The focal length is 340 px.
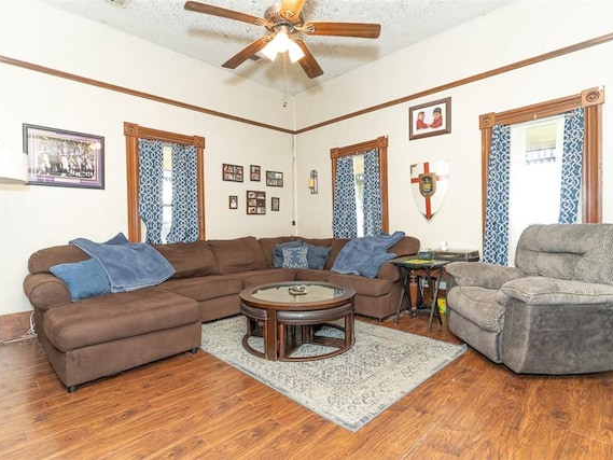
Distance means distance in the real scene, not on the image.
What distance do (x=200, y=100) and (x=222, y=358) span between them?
361 cm

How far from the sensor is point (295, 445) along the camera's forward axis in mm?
1695

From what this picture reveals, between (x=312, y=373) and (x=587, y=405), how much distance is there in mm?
1666

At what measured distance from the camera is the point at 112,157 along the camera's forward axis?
399 centimetres

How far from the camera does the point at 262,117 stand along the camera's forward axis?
558cm

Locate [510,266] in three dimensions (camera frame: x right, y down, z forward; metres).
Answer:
(2.09, 0.38, 3.51)

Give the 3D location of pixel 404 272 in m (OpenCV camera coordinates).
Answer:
(1.10, 0.47, 3.82)

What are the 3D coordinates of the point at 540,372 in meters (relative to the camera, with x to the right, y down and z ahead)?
(1.57, 0.96, 2.30)

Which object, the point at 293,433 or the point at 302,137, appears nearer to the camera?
the point at 293,433

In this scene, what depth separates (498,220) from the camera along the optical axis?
369 cm

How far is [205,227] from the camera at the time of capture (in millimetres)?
4841

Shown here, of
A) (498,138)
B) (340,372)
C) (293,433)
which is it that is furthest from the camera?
(498,138)

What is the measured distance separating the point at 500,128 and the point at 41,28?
16.1 feet

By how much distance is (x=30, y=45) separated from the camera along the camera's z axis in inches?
134

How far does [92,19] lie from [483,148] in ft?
15.1

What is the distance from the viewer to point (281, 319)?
8.80 ft

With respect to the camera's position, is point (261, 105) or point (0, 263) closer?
point (0, 263)

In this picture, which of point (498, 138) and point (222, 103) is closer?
point (498, 138)

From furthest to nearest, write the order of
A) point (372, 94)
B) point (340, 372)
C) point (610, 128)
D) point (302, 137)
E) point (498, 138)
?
point (302, 137) > point (372, 94) > point (498, 138) > point (610, 128) > point (340, 372)

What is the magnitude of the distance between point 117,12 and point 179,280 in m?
2.98

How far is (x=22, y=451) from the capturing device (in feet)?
5.46

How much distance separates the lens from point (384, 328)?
3.49 metres

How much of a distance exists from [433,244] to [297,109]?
3.38 m
